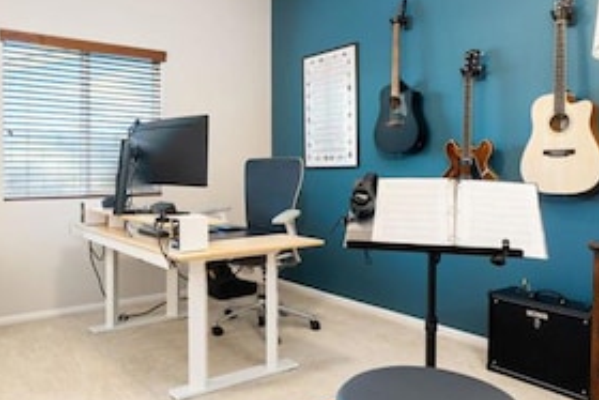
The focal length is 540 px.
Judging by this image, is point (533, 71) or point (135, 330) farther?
point (135, 330)

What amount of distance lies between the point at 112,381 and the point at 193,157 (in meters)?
1.17

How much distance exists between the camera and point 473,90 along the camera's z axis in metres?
3.22

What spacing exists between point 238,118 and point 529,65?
98.3 inches

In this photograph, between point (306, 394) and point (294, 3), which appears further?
point (294, 3)

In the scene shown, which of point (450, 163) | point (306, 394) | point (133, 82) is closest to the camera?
point (306, 394)

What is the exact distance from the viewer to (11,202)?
143 inches

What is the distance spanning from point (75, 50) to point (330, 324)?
2655 millimetres

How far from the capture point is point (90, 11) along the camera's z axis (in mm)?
3845

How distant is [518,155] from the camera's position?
9.95 feet

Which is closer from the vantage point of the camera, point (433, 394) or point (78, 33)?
point (433, 394)

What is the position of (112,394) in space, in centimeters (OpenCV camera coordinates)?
(-87, 89, 256)

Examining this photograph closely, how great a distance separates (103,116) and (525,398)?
3301 millimetres

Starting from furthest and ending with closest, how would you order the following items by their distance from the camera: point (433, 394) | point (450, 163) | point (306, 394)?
point (450, 163) > point (306, 394) > point (433, 394)

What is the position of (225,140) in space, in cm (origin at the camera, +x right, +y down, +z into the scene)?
(-65, -54, 463)

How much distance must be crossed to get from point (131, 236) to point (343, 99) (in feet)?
6.61

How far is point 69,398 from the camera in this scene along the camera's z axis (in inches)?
98.9

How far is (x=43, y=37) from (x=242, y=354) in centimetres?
253

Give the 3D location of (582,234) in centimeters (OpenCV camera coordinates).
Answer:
(143, 16, 280)

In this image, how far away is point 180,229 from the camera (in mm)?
2411

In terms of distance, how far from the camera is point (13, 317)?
3.65 m

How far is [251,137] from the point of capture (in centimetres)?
478

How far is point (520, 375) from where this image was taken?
276 centimetres
